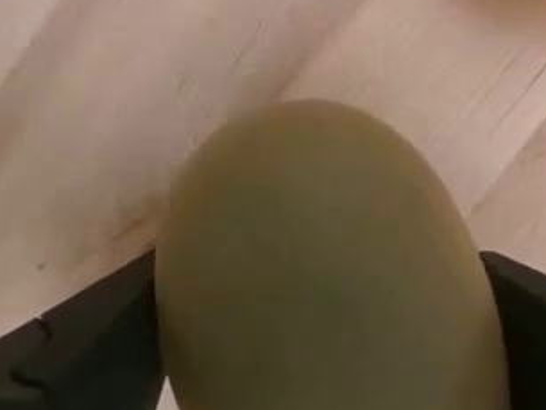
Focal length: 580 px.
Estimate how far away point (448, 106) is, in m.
0.12
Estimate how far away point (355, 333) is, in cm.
8.0
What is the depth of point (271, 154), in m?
0.09
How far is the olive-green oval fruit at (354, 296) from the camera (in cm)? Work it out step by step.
True span ≈ 5.0 cm
Endpoints: (158, 296), (491, 296)
Span in the image = 491 − 158 = 333 px
Distance from the camera = focal length × true span / span in the image = 580 × 5.0 / 333 = 8.7 cm
